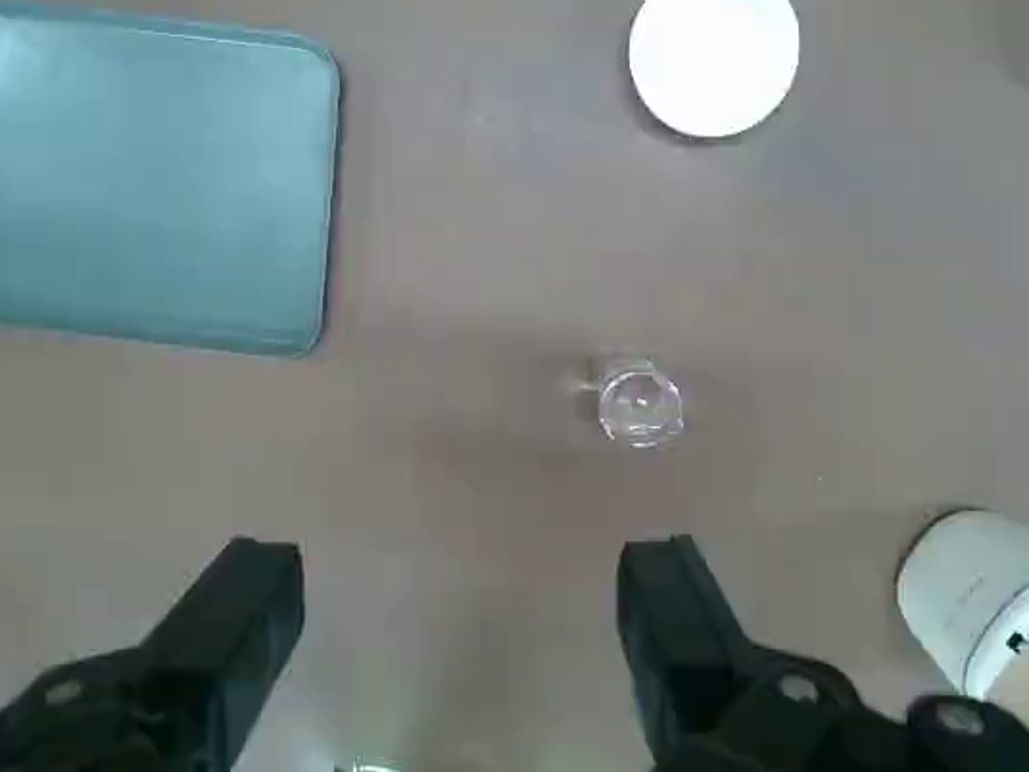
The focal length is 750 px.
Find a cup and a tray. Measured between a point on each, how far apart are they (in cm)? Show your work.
Cup: pixel (640, 404), depth ~ 61.1 cm
Tray: pixel (125, 168), depth ~ 58.3 cm
Offset across the image ~ 45.2 cm
Depth offset = 61.1 - 58.3 = 2.8 cm
Distance = sqrt(offset across the image**2 + depth offset**2) = sqrt(45.2**2 + 2.8**2) = 45.3 cm
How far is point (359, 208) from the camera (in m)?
0.589
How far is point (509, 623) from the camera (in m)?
0.648
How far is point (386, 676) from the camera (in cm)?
66.0
